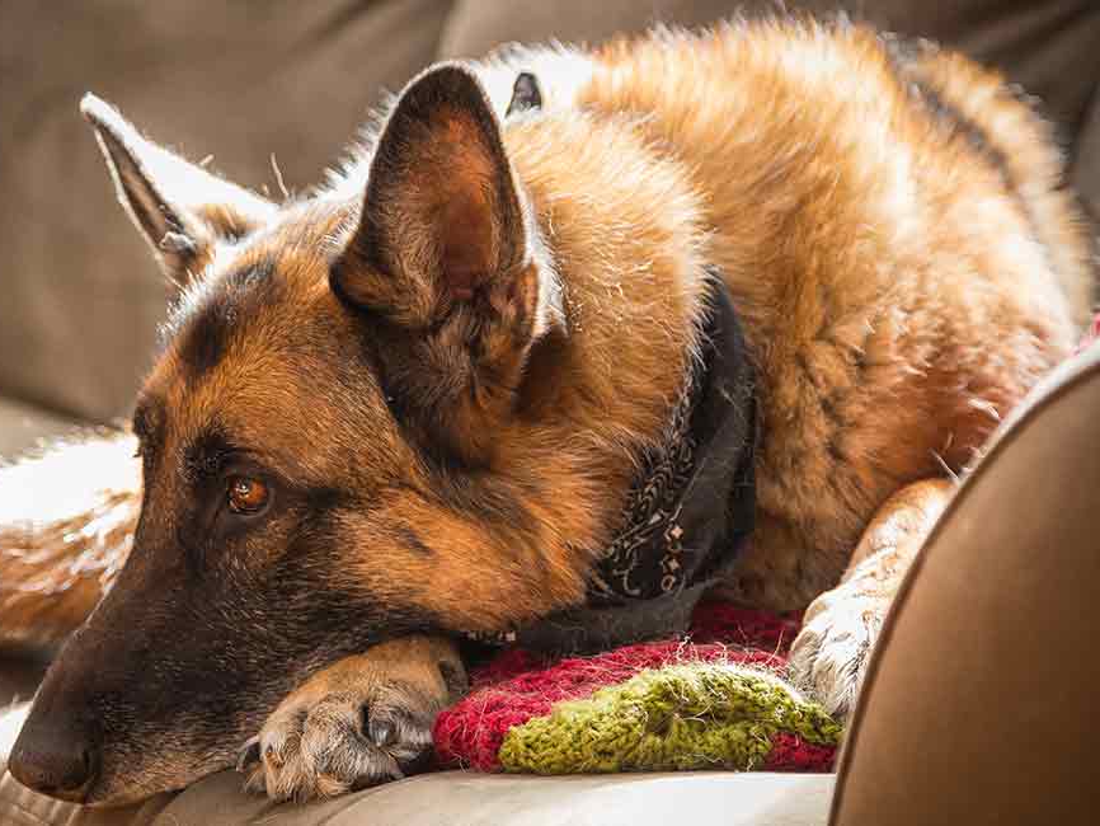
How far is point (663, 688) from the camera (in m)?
1.478
